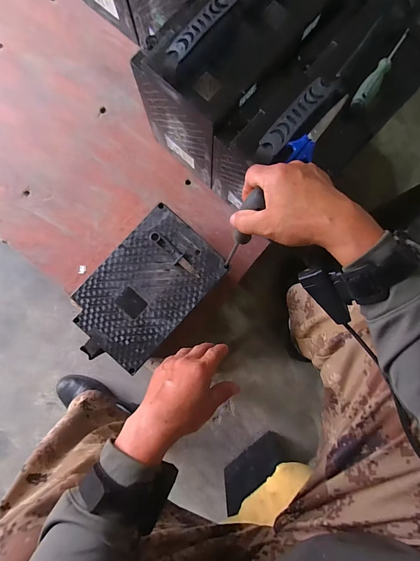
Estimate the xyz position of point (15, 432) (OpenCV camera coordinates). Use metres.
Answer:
(-0.494, 0.387, 0.769)

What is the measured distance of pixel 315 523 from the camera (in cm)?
37.8

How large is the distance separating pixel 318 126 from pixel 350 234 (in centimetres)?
25.1

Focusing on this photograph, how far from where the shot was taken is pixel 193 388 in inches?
13.74

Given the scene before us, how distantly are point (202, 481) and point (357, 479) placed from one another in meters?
0.529

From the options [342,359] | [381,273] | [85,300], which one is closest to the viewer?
[381,273]

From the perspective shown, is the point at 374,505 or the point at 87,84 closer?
the point at 374,505

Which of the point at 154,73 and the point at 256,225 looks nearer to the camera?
the point at 256,225

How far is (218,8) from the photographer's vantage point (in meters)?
0.409

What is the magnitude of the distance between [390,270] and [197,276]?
33.0 centimetres

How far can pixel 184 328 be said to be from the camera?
80.0 cm

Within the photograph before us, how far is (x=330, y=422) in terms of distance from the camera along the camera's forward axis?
16.67 inches

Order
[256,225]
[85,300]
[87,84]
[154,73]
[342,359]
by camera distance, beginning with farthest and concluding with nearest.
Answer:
[87,84] > [85,300] > [154,73] > [342,359] > [256,225]

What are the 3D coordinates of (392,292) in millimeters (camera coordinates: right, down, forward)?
(165, 11, 265)

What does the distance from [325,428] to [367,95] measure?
486 mm

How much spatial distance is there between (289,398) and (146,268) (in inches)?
20.85

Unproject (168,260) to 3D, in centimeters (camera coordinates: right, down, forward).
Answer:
(-7.4, -3.6, 53.8)

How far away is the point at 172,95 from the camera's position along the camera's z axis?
1.484ft

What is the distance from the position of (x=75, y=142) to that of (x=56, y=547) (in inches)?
28.66

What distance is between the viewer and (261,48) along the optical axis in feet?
1.500

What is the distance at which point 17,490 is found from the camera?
0.415m

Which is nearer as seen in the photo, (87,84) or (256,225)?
(256,225)

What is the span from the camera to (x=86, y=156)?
704 mm
